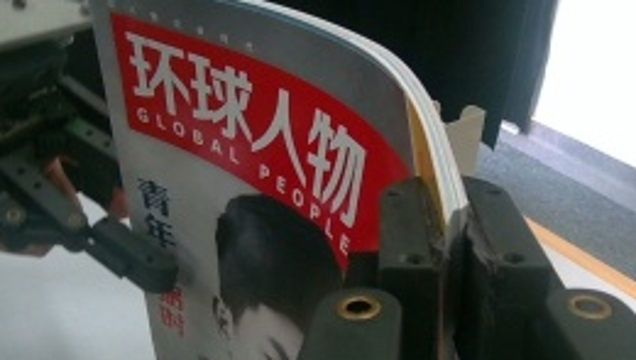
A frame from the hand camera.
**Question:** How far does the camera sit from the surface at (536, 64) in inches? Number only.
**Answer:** 72.8

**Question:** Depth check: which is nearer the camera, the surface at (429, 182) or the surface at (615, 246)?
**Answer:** surface at (429, 182)

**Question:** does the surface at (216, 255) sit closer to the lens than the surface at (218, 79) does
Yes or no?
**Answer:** no

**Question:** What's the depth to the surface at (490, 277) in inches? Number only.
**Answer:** 2.8

